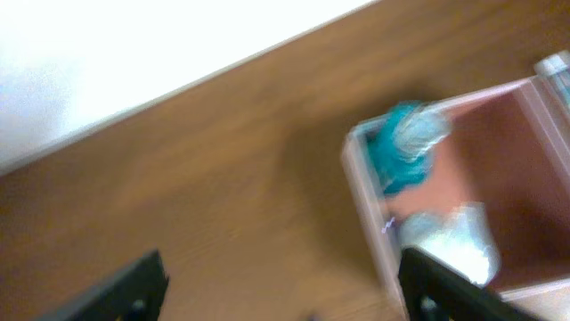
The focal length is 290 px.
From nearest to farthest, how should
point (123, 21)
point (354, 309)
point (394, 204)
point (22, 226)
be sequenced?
point (123, 21) → point (354, 309) → point (394, 204) → point (22, 226)

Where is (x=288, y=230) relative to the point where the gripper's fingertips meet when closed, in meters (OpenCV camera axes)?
(0.003, 0.059, 0.293)

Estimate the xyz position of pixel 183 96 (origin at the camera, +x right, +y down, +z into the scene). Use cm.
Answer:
(-16.6, -10.3, 46.3)

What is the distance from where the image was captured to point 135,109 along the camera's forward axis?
469mm

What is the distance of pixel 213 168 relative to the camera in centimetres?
42.6

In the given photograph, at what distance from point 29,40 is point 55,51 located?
2.4 cm

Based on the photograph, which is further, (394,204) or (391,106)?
(391,106)

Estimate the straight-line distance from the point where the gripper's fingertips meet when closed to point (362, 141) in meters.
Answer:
0.242

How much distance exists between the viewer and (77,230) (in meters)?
0.429

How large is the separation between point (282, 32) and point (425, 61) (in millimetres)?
218

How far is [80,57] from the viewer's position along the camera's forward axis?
34.3cm

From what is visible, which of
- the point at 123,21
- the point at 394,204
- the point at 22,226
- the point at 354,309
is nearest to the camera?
the point at 123,21

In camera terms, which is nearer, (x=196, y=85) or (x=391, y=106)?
(x=391, y=106)

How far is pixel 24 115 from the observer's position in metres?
0.392

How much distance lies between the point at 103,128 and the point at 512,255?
1.990 ft

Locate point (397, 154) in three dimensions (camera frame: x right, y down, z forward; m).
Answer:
(0.102, -0.006, 0.266)

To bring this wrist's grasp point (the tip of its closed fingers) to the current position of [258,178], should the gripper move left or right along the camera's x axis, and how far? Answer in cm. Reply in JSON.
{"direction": "left", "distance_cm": 3.8}

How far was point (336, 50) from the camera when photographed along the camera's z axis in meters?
0.446

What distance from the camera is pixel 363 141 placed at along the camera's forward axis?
12.39 inches

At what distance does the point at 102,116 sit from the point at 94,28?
7.18 inches

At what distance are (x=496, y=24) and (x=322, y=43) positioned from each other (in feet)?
0.840

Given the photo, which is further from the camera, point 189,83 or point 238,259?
point 189,83

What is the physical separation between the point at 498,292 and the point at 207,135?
39.7 cm

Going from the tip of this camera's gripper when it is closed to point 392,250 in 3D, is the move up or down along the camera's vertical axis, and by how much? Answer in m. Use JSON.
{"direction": "down", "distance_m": 0.054}

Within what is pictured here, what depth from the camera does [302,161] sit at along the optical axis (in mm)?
409

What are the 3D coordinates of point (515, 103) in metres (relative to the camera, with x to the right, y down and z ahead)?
(0.260, -0.065, 0.325)

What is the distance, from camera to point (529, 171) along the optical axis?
336 millimetres
